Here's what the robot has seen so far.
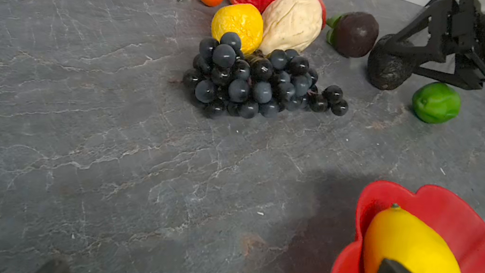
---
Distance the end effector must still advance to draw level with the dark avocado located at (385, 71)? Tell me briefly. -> Roughly 325 millimeters.
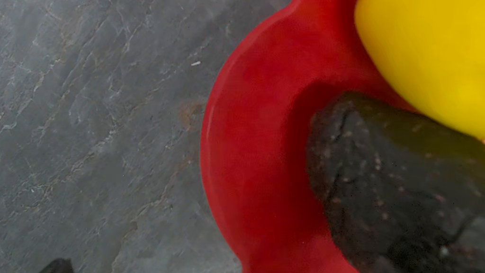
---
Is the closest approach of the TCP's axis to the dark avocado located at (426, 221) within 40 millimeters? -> no
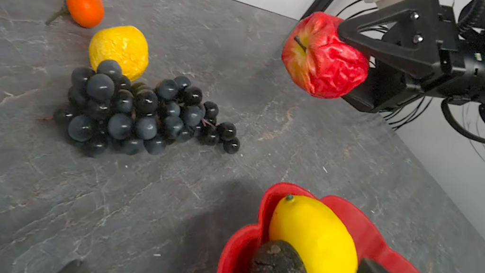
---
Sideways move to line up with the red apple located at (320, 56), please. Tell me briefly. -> 82 millimeters right or so.
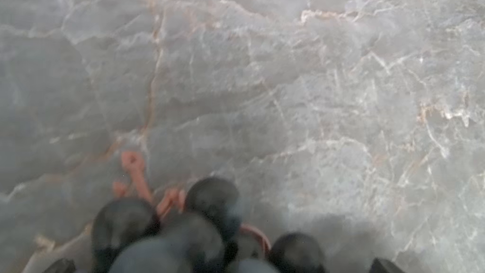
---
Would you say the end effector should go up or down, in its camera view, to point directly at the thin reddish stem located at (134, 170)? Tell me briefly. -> Direction: up.
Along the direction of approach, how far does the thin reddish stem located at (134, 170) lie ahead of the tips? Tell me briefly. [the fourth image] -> About 25 millimeters.
